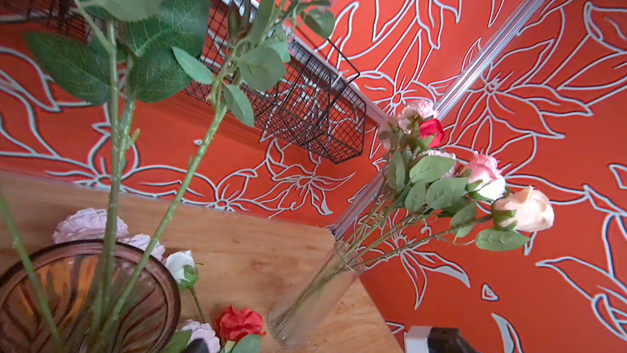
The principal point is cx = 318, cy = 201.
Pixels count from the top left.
Q: Along the camera axes (x right, y forward, z up), how far is the red rose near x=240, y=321 from the camera in each direction? Give signed values in mm.
A: (-134, 425, -185)
Q: in camera coordinates (x right, y forward, z up), what is the position of the vase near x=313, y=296? use mm.
A: (-23, 480, -167)
